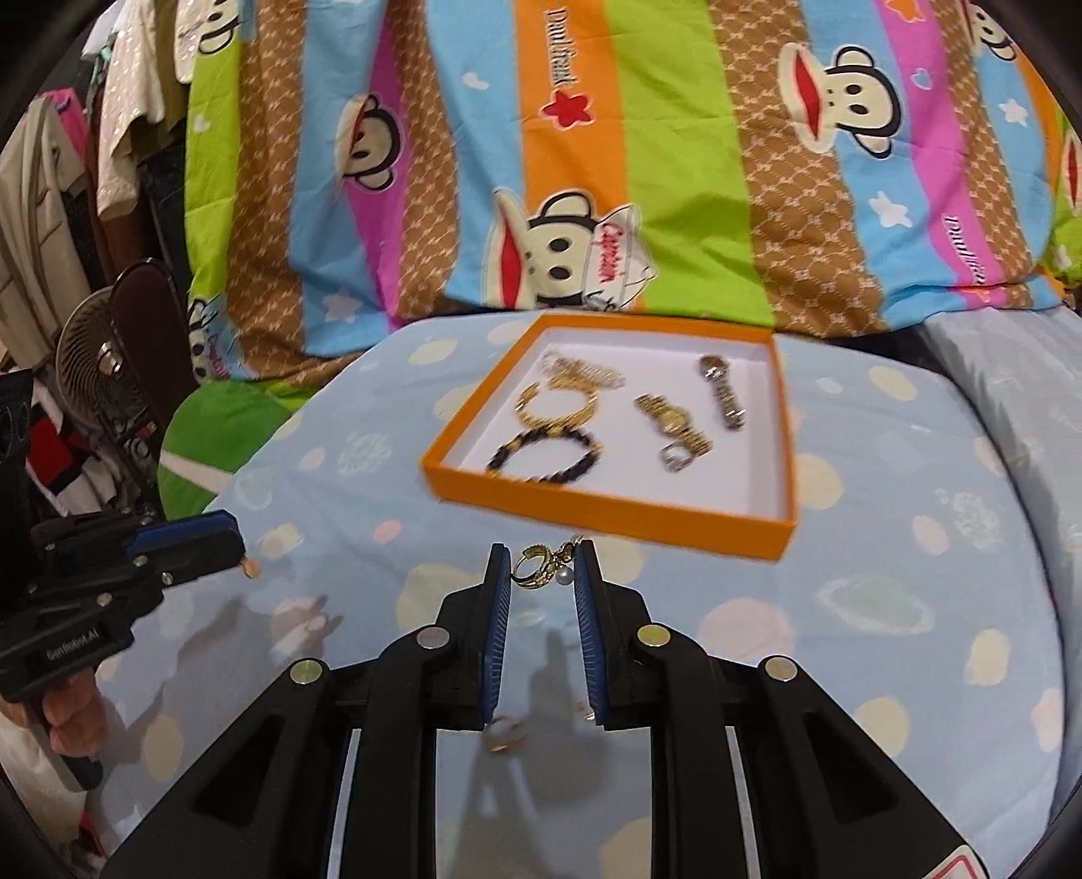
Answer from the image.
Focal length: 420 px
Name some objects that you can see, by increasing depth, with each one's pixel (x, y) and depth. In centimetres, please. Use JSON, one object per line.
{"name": "orange box", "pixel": [730, 533], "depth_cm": 18.4}
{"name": "black beaded bracelet", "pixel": [578, 470], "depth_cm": 25.4}

